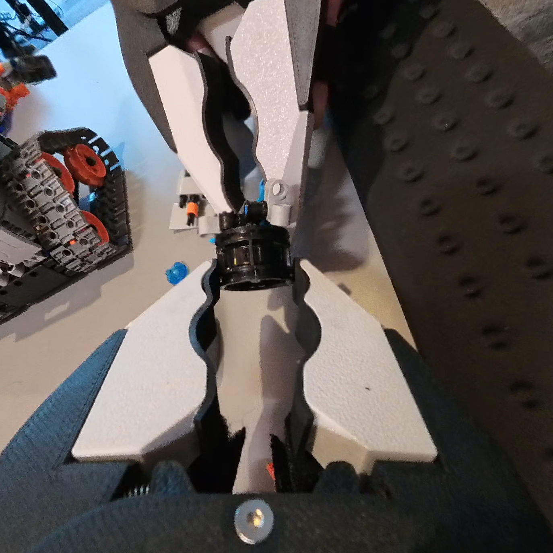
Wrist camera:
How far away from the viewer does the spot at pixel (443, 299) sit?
5.5 in.

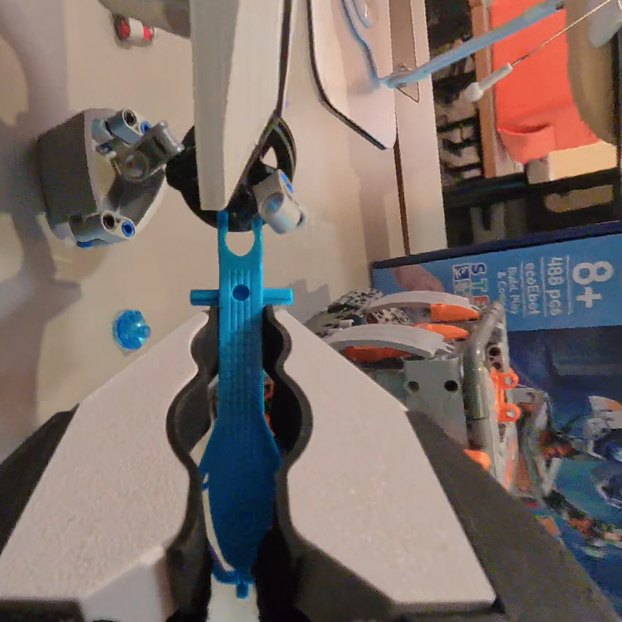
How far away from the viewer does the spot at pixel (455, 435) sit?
9.1 in.

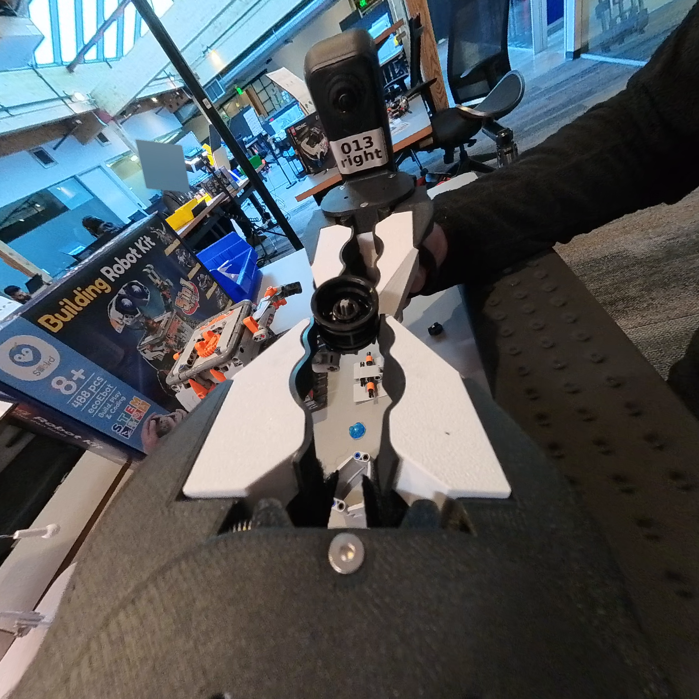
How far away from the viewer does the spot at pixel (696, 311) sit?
36.4 in.

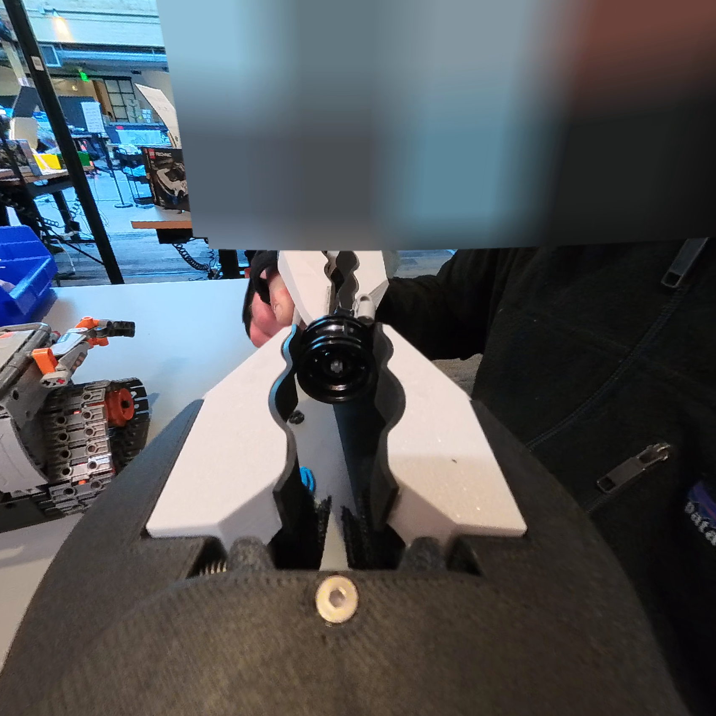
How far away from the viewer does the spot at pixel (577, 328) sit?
9.5 in.

